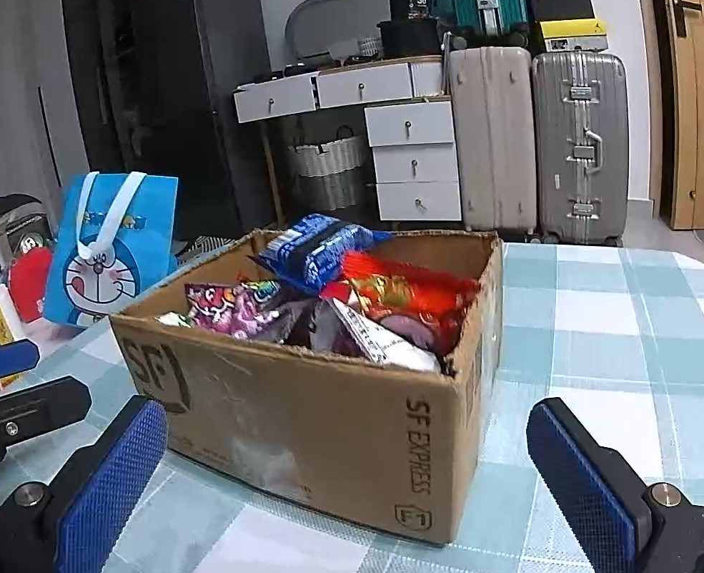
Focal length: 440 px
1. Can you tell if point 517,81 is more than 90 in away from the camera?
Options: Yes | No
No
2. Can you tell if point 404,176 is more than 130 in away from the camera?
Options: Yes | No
No
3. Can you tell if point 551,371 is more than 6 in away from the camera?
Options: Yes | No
Yes
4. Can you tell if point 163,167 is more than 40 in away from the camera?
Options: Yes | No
Yes
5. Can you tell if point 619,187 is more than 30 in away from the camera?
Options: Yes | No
Yes
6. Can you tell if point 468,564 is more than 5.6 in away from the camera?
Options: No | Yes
Yes
